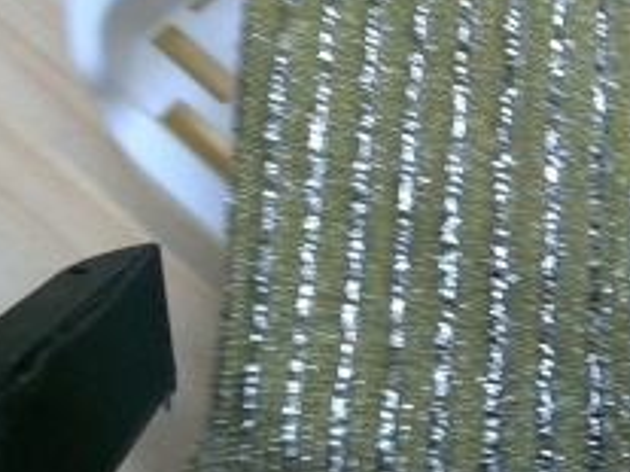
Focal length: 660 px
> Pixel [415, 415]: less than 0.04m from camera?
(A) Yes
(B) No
(B)
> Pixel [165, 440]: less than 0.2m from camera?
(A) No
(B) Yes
(B)
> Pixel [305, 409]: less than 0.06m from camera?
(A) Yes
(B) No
(B)
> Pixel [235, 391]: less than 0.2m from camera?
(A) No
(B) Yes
(B)
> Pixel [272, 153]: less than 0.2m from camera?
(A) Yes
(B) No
(A)
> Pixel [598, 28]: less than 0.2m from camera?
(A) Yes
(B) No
(A)
